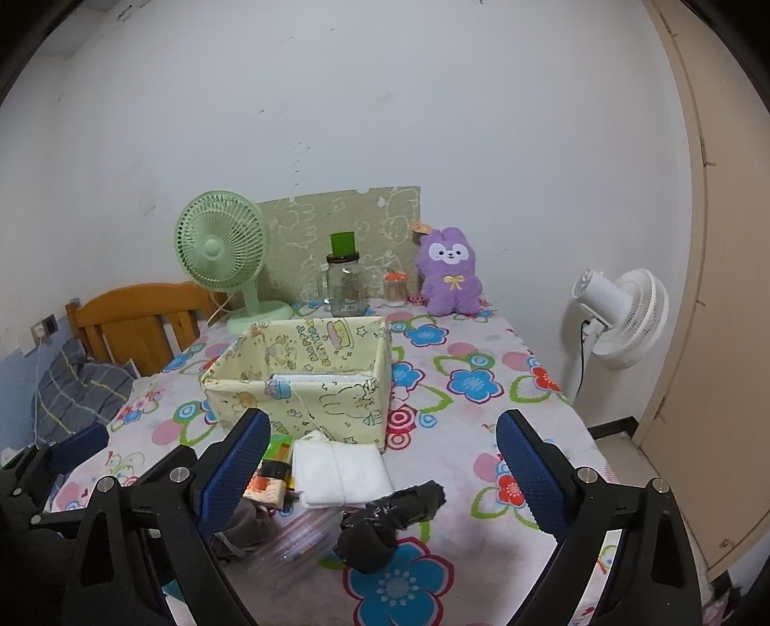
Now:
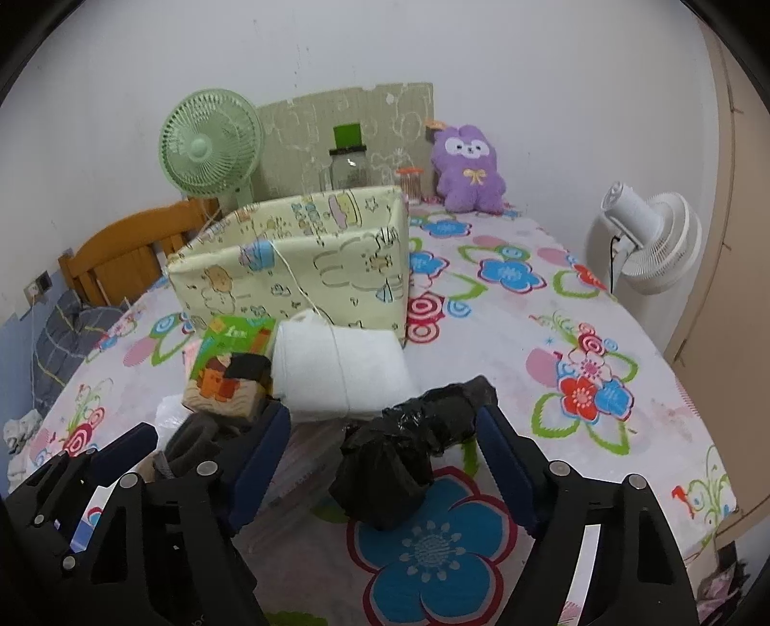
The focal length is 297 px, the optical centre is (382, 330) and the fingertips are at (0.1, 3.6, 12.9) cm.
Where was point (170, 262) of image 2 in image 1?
[206, 380]
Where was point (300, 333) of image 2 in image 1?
[311, 450]
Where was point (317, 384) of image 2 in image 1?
[324, 485]
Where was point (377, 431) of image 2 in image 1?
[362, 517]
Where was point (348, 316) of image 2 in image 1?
[343, 433]
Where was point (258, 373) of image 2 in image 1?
[282, 474]
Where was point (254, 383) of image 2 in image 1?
[280, 481]
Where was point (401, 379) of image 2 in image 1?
[380, 480]
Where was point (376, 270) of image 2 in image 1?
[363, 406]
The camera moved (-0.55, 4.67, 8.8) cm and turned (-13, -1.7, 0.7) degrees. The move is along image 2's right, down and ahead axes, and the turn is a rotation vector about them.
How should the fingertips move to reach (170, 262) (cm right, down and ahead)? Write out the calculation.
Match in image 1: (206, 380)
Lens distortion: too large to triangulate
Depth ≈ 18.8 cm
Right of the camera ≈ -16.9 cm
Down from the camera ≈ -5.4 cm
Offset = (right, down, depth) - fingertips = (-16.9, -5.4, 18.8) - (0.1, 3.6, 12.9) = (-17.0, -9.0, 5.9) cm
Between the fingers? no
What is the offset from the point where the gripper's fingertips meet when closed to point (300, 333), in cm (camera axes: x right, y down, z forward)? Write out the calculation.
Match in image 1: (311, 450)
Lens distortion: too large to triangulate
Depth ≈ 17.0 cm
Right of the camera ≈ -4.9 cm
Down from the camera ≈ 0.2 cm
Offset = (right, down, depth) - fingertips = (-4.9, 0.2, 17.0) - (0.1, 3.6, 12.9) = (-5.0, -3.4, 4.1) cm
Between the fingers? no
